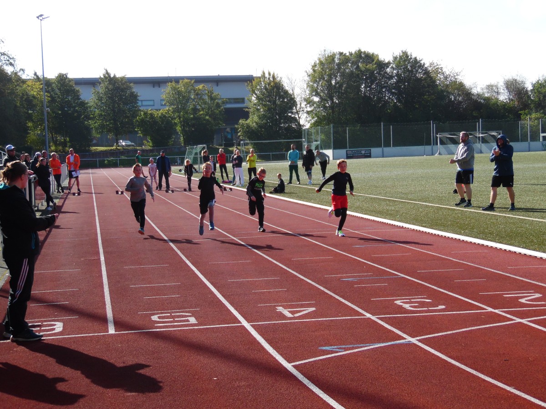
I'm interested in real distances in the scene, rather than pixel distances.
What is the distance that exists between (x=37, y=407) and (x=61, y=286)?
172 inches

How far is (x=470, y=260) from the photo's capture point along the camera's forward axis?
31.9 ft

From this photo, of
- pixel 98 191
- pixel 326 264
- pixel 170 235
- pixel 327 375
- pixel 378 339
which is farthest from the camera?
pixel 98 191

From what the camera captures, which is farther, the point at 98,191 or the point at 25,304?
the point at 98,191

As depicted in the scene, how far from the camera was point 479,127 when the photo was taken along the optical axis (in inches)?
2542

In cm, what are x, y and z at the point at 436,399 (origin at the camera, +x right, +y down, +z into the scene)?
(127, 152, 443)

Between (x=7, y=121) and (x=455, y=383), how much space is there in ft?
191

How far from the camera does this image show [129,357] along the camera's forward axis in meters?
5.48

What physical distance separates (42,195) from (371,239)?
1242cm

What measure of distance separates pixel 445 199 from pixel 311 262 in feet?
31.1

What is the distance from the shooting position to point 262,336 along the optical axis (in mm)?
6027

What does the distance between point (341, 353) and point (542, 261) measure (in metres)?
5.36

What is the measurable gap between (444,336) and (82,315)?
14.0 feet

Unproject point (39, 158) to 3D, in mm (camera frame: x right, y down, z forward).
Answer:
(-8181, -1604, 20000)

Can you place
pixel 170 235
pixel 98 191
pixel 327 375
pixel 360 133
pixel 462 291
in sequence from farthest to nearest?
1. pixel 360 133
2. pixel 98 191
3. pixel 170 235
4. pixel 462 291
5. pixel 327 375

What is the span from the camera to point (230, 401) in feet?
14.7

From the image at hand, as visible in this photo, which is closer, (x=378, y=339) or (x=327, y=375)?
(x=327, y=375)

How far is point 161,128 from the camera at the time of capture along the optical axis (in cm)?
7938

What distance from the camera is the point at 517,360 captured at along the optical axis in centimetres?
516

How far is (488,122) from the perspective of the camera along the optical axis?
64.8m

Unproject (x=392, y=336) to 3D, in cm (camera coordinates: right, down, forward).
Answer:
(125, 138, 592)

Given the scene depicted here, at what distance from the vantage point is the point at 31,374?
16.7ft
